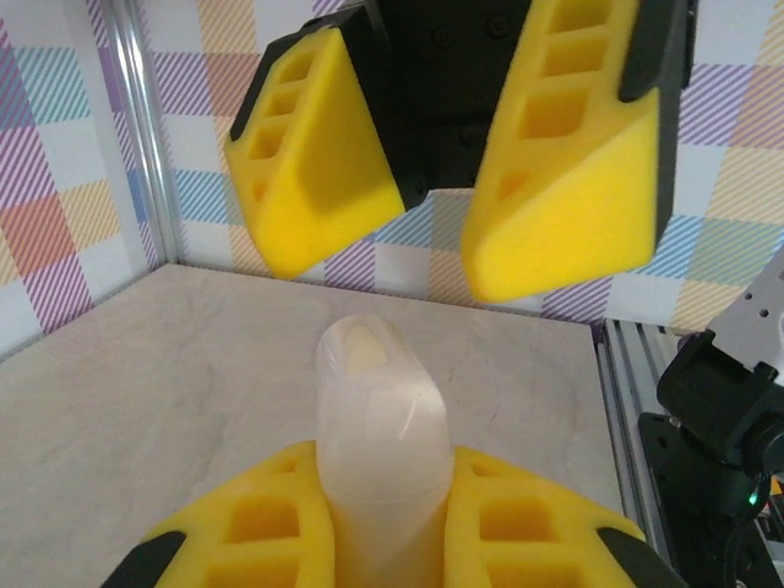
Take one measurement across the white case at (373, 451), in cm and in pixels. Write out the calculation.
True size ~ 2.0 cm
Endpoints: (316, 451), (453, 451)
Size in pixels = 453 - 316 = 137 px
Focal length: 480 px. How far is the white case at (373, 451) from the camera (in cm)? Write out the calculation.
Distance from the camera = focal length * true size / size in pixels = 480 * 2.0 / 137 = 7.0 cm
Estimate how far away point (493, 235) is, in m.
0.074
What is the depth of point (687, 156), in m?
0.587
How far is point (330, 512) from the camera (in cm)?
6.7
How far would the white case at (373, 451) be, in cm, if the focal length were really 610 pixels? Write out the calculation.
Distance from the camera = focal length * true size / size in pixels = 610 * 2.0 / 137 = 8.9 cm
